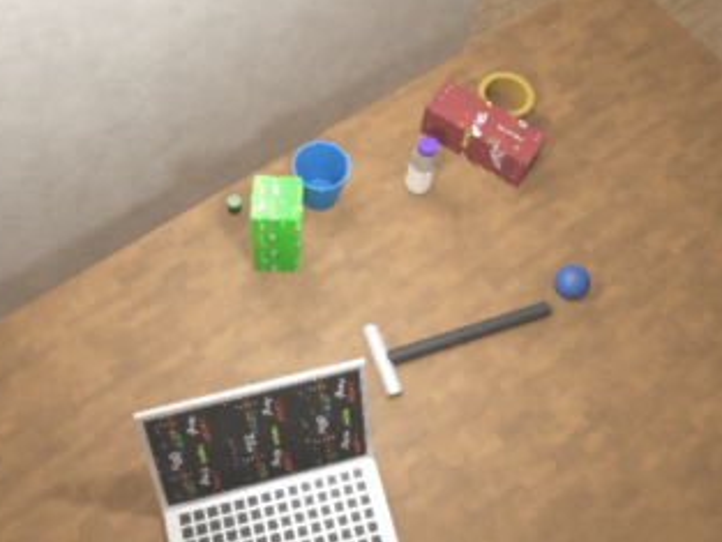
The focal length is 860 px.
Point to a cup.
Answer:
[321,174]

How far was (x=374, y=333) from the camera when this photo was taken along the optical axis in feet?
4.30

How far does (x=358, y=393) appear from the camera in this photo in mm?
1159

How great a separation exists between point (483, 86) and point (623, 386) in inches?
22.07

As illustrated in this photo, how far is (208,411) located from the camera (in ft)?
3.62

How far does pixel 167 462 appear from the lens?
1.13 m

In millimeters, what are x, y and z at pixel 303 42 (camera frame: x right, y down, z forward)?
(-123, -485, 1809)

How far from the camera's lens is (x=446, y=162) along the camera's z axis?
1.49m

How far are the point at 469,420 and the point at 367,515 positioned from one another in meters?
0.21

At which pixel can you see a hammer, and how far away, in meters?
(441, 342), 1.313 meters

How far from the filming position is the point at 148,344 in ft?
4.27

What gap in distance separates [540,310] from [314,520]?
0.47m

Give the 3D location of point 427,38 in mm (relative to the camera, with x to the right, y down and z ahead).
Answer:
(167, -584, 2144)

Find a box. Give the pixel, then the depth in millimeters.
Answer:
(483, 132), 1428 millimeters

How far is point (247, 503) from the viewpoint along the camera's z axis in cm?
119.8

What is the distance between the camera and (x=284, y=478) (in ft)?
3.98

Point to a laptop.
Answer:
[273,513]
